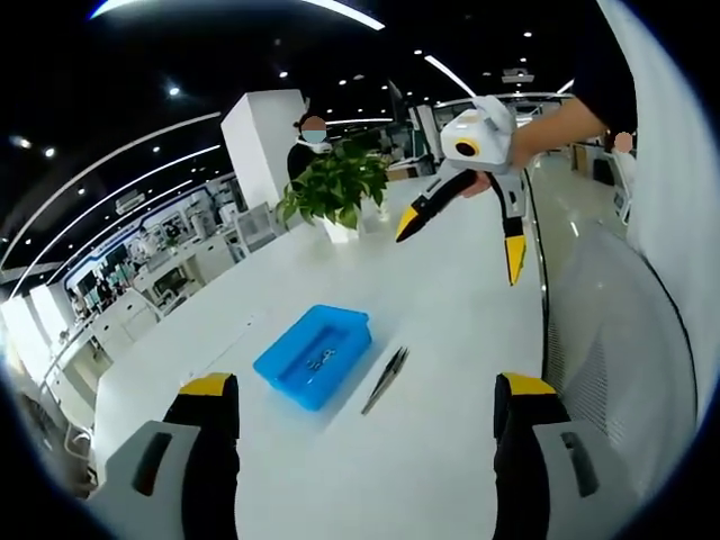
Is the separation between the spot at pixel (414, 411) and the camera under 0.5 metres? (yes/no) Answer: yes
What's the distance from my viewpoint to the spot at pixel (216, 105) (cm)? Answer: It's roughly 251.1 centimetres from the lens.
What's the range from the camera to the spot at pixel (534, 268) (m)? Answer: Close to 0.396 metres.
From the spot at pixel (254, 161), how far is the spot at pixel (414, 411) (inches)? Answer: Close to 140.0 inches.
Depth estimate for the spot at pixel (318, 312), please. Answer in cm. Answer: Close to 42.1 centimetres.
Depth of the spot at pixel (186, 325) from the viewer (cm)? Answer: Somewhere near 61.3 centimetres.
